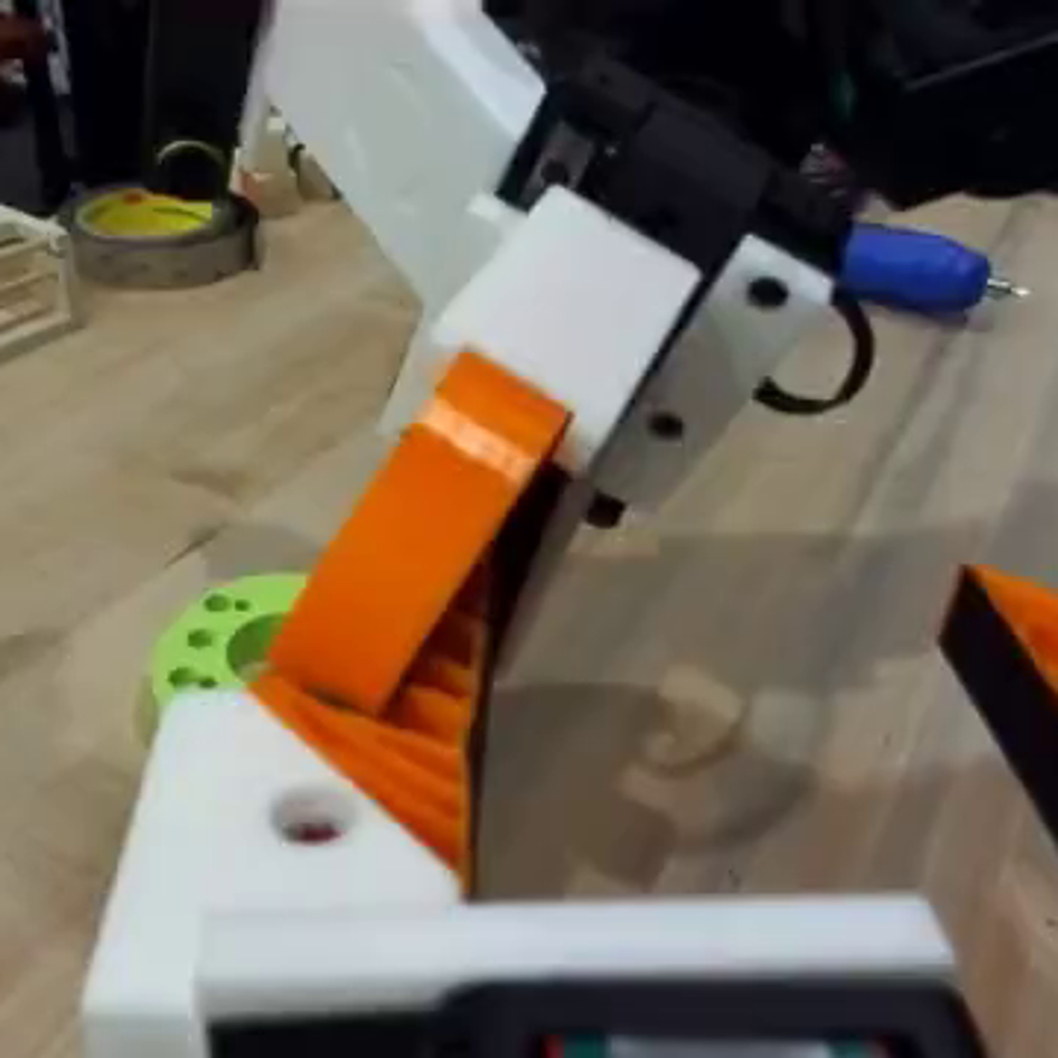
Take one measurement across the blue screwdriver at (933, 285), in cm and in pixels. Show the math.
Physical span ≈ 4.6 cm
Opposite edges: (928, 313), (942, 235)
Apparent span = √((942 − 928)² + (313 − 235)²) = 79 px
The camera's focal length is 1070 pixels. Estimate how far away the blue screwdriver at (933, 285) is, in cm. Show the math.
Depth = focal length × physical span / apparent span = 1070 × 4.6 / 79 = 62.3 cm
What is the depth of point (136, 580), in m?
0.426
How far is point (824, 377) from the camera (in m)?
0.595
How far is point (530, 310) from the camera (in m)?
0.170
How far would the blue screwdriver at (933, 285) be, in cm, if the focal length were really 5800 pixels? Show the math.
Depth = focal length × physical span / apparent span = 5800 × 4.6 / 79 = 337.7 cm
